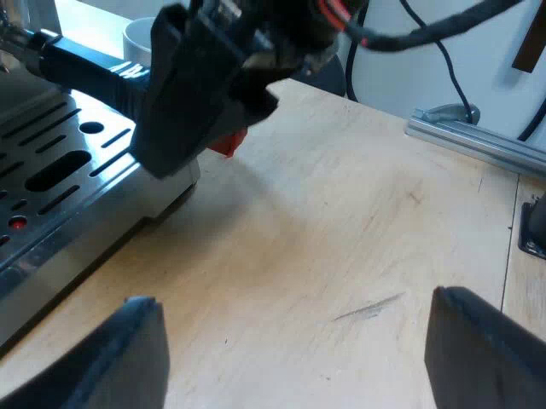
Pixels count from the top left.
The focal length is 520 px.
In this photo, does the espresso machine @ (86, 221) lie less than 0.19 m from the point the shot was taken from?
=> no
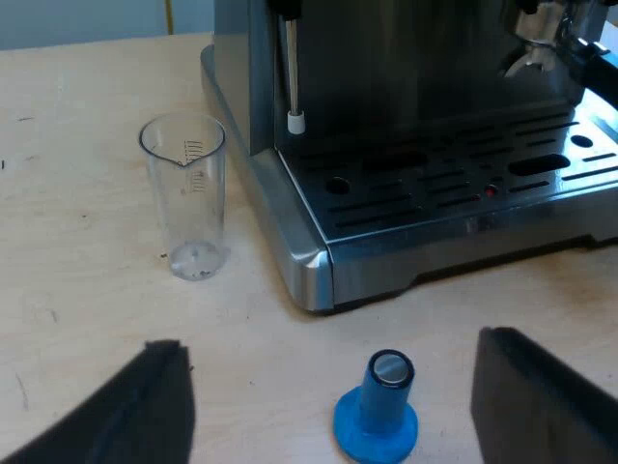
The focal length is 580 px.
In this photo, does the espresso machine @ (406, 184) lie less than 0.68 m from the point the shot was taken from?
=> yes
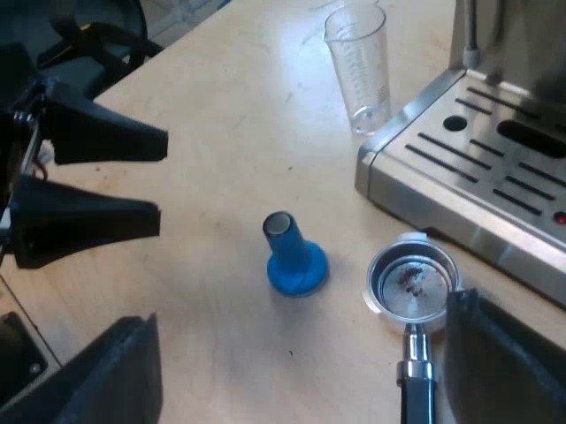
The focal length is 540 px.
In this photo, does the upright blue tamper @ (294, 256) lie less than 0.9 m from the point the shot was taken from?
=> yes
